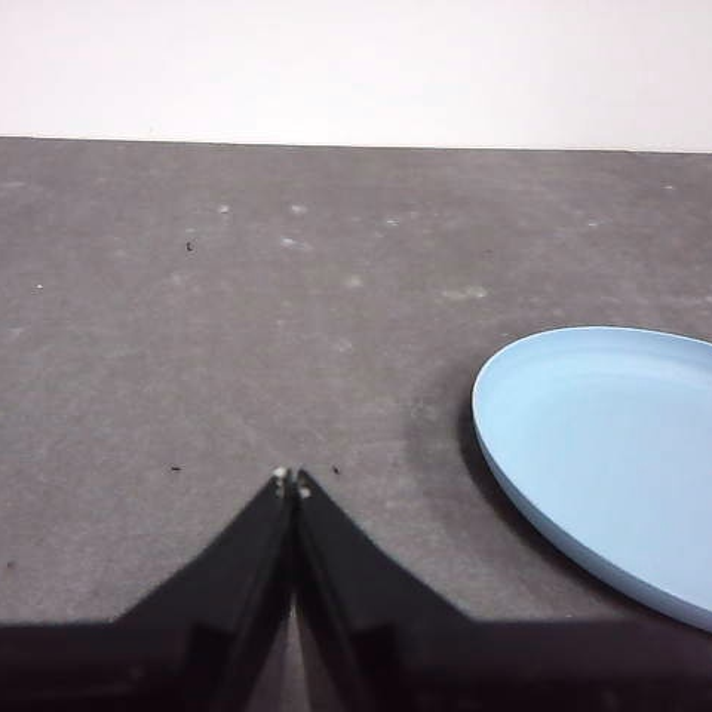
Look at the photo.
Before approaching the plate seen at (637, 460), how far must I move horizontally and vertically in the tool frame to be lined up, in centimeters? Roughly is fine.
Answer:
right: 16 cm, down: 9 cm
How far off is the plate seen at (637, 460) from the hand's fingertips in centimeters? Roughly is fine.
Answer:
25 cm
